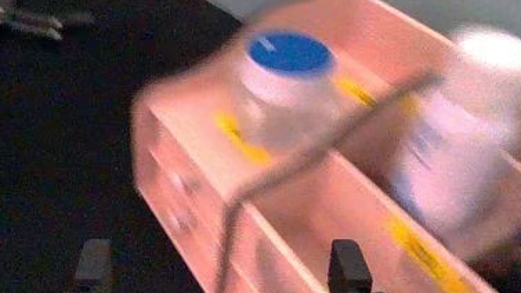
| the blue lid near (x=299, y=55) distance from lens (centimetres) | 31.6 |
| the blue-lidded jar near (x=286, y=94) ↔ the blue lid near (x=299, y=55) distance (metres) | 0.025 |
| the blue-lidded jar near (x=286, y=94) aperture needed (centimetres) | 6.0 |
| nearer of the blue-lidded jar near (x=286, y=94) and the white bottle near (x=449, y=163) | white bottle |
